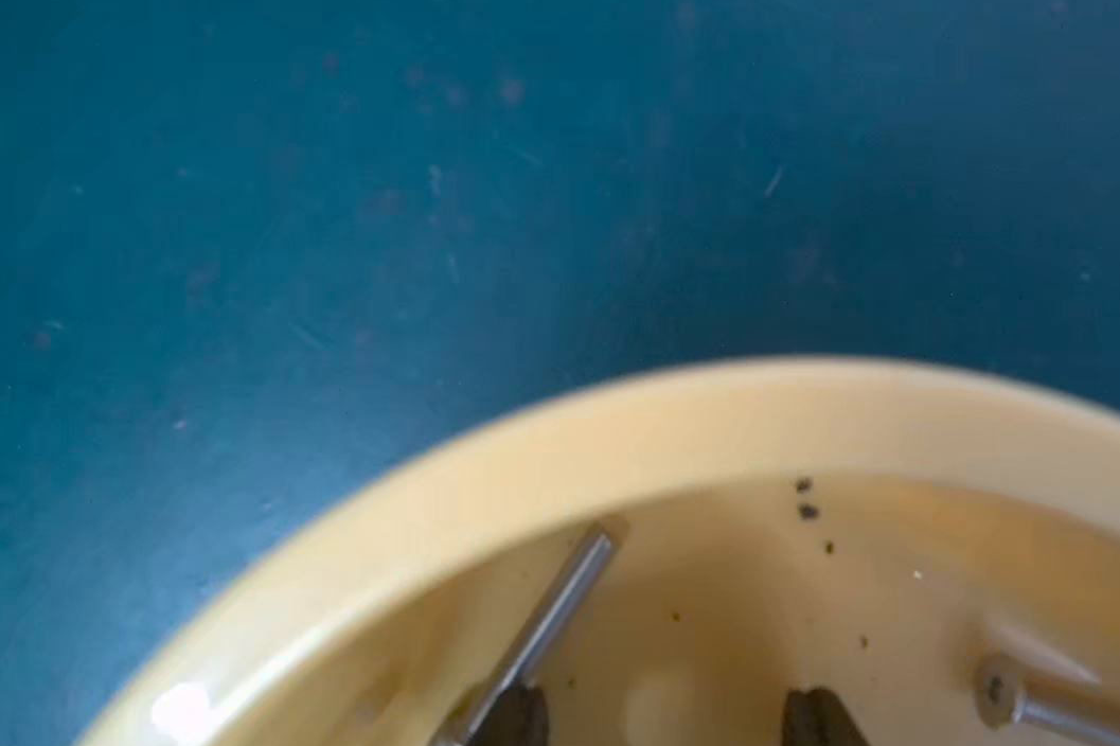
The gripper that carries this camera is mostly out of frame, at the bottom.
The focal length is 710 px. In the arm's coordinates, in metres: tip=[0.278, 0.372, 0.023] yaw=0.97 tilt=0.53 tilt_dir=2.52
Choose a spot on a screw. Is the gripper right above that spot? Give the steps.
Screw: pixel (1012, 693)
Going straight down, the gripper lands at: (647, 724)
Gap right in the image ≈ 0.049 m
Gap up in the image ≈ 0.005 m
Image right, in the arm's axes = (cos(yaw), sin(yaw)) = (cos(0.97), sin(0.97)) = (0.565, 0.825)
Image up, in the arm's axes = (-sin(yaw), cos(yaw)) = (-0.825, 0.565)
Move = gap right × image right + gap up × image up = 0.049 × (0.565, 0.825) + 0.005 × (-0.825, 0.565) = (0.024, 0.043) m
Target = tip + move = (0.278, 0.372) + (0.024, 0.043) = (0.302, 0.415) m
Length of the move = √(0.024² + 0.043²) = 0.049 m
Lined up (within 0.02 m)? 0.049 ≥ 0.02, so no
